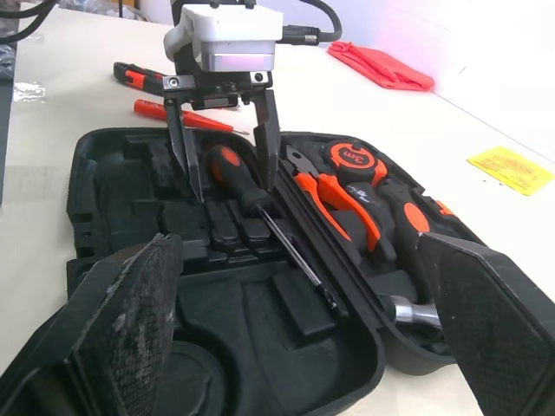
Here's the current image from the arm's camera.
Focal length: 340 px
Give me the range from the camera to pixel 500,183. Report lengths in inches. 18.9 in
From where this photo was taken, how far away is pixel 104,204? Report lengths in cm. 23.7 cm
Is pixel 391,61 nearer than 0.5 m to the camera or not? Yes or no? no
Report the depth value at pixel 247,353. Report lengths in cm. 16.7 cm
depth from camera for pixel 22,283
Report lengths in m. 0.187 m
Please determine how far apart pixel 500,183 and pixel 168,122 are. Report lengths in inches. 18.2 in
